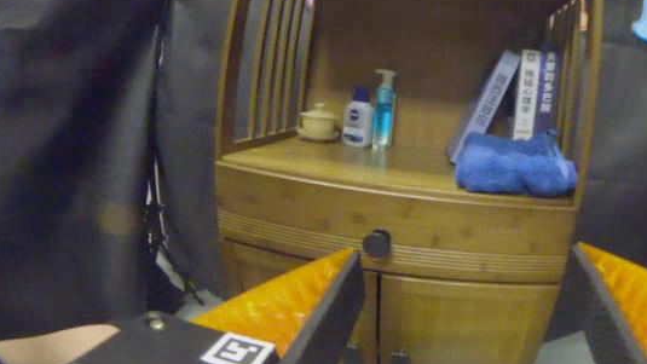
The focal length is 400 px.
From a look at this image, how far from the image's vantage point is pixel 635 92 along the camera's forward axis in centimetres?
68.7

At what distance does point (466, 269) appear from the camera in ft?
1.75

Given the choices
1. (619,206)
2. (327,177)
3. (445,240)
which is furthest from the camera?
(619,206)

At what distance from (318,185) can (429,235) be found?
17.5 cm

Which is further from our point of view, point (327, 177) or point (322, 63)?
point (322, 63)

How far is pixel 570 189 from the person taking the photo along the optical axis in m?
0.48

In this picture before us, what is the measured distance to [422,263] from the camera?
1.812 ft

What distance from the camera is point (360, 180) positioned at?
0.58 metres

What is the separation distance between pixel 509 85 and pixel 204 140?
0.75 m

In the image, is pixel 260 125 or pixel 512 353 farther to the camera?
pixel 260 125

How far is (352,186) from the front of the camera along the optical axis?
0.56 meters

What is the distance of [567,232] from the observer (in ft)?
1.56

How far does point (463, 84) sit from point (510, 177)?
412 mm

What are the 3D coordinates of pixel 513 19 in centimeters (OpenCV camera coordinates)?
(40.9, -41.4, 73.6)

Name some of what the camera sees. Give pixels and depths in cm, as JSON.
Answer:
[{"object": "dark round knob", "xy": [375, 243], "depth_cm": 54.0}, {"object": "folded blue towel", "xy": [515, 162], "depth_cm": 49.6}, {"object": "countertop", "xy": [362, 162], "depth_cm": 70.7}, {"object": "wooden cabinet", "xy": [410, 197], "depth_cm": 53.3}, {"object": "small lidded pot", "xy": [317, 122], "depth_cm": 84.2}]

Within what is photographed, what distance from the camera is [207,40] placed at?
3.082 ft

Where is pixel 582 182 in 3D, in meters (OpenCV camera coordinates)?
(0.347, 0.013, 0.459)

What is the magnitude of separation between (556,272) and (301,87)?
69.9cm
